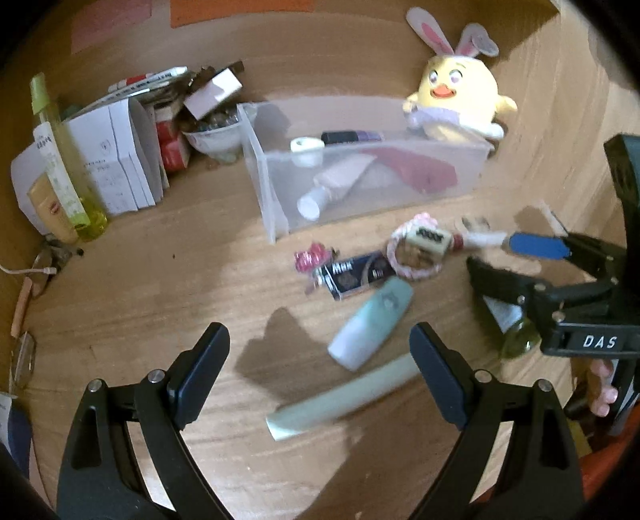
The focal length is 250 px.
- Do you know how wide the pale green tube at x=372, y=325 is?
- Close to 1.0 in.
